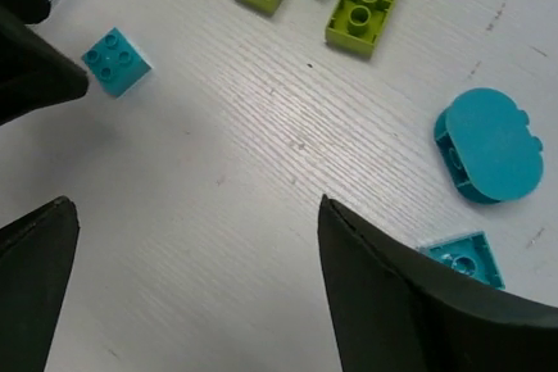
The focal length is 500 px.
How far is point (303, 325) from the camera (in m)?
0.301
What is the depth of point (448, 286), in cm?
8.4
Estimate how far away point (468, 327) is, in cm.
6.2
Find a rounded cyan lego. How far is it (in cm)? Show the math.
Position in the image: (490, 146)
Edge pixels: (463, 94), (516, 200)
Size in pixels = √((516 - 463)² + (200 - 94)²) = 119 px
Actual size ≈ 6.2 cm
Depth = focal length × actual size / size in pixels = 500 × 6.2 / 119 = 26.1 cm
